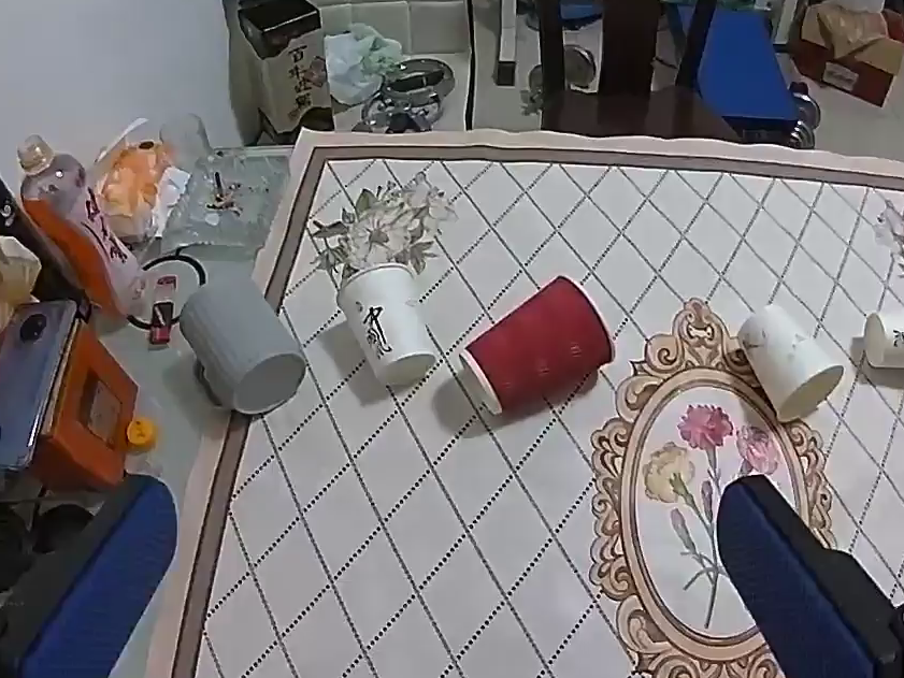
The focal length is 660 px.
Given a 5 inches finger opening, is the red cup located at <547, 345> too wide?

No

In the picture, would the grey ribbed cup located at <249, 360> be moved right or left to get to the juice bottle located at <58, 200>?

Left

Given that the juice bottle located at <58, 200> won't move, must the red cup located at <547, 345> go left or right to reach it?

Left

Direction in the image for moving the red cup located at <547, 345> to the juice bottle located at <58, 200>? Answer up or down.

Up

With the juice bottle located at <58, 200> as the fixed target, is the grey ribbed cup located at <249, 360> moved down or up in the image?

Up

